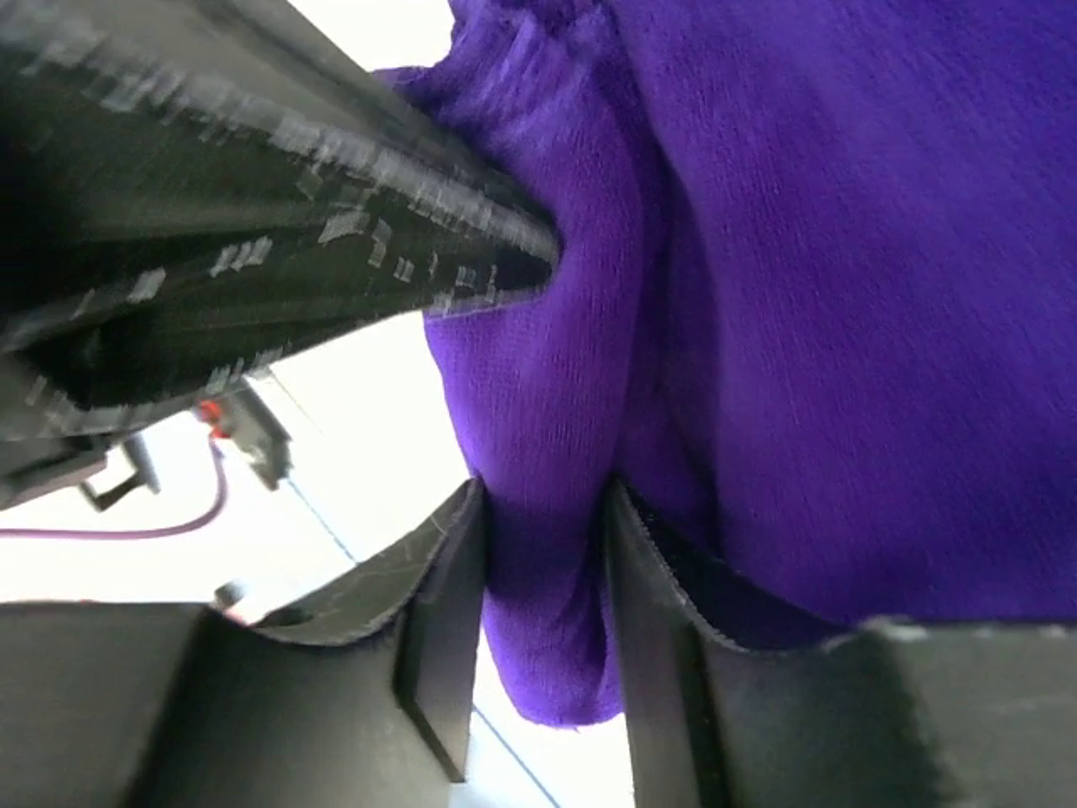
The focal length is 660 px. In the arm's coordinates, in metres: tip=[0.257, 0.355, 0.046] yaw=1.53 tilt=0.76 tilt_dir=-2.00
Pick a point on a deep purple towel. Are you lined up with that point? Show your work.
Deep purple towel: at (805, 324)
Where the gripper would land if it went straight down: (545, 494)
Gap right in the image ≈ 0.041 m
Gap up in the image ≈ 0.050 m
Image right, in the arm's axes = (cos(yaw), sin(yaw)) = (cos(1.53), sin(1.53)) = (0.041, 0.999)
Image up, in the arm's axes = (-sin(yaw), cos(yaw)) = (-0.999, 0.041)
Move = gap right × image right + gap up × image up = 0.041 × (0.041, 0.999) + 0.050 × (-0.999, 0.041) = (-0.048, 0.043) m
New position = tip + move = (0.257, 0.355) + (-0.048, 0.043) = (0.209, 0.398) m
Distance to move = √((-0.048)² + 0.043²) = 0.064 m
Lined up (within 0.02 m)? 0.064 ≥ 0.02, so no
